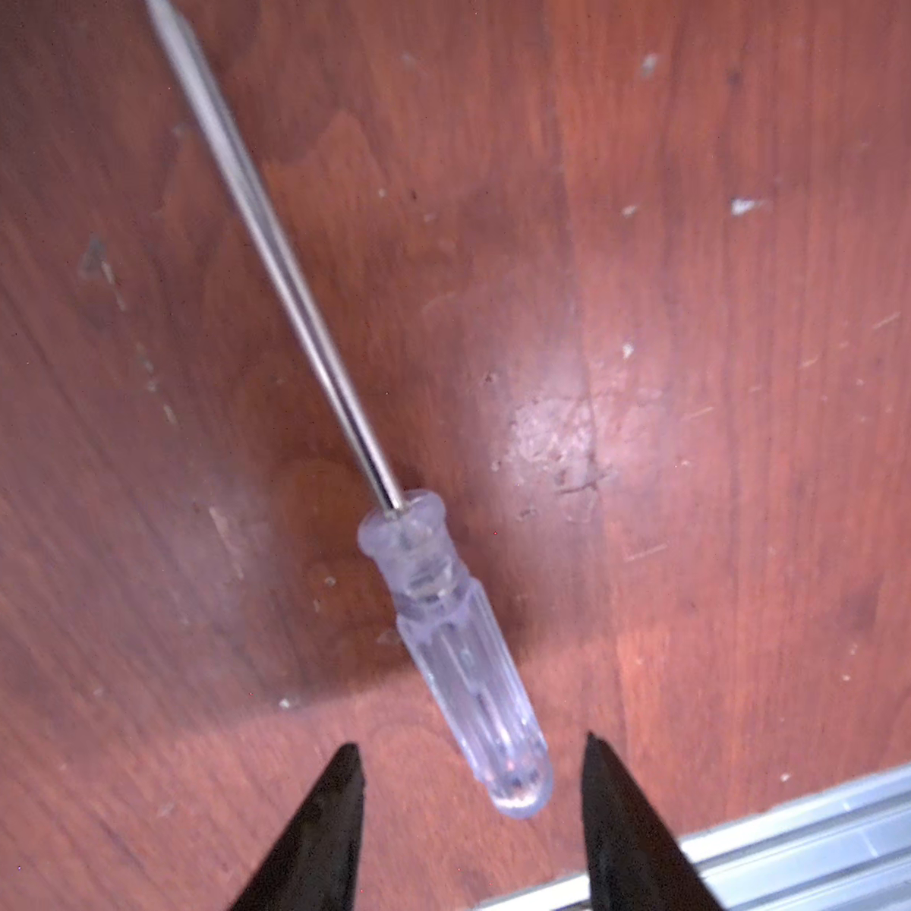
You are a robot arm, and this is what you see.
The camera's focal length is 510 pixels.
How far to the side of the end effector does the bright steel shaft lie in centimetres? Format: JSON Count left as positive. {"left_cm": 3.9}
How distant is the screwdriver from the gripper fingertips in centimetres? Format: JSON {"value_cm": 2.2}
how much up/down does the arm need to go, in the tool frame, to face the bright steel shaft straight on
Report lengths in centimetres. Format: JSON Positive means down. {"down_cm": -10.4}
